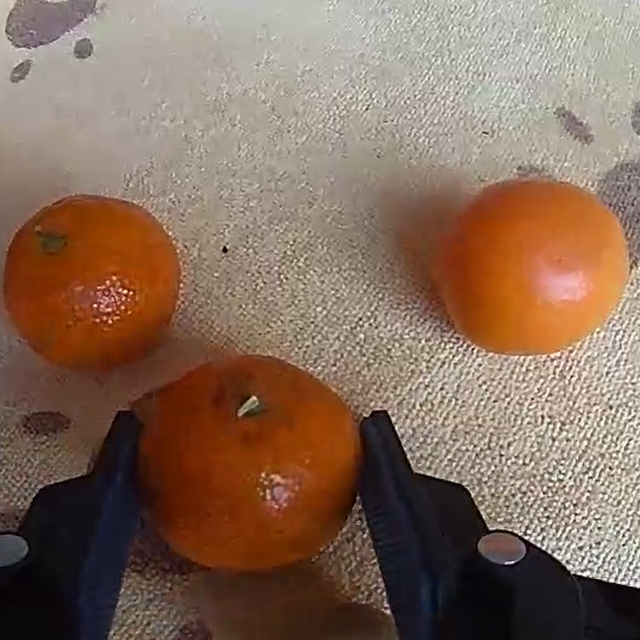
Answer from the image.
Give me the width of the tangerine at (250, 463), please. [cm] 3.8 centimeters
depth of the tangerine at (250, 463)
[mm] 98 millimeters
